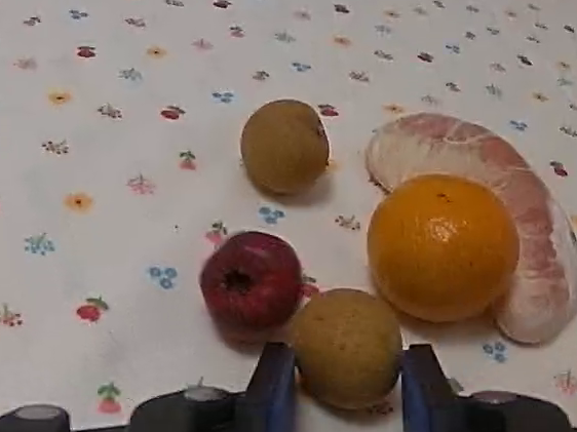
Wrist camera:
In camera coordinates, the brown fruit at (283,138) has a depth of 21.5 cm.
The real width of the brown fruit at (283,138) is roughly 2.4 cm.
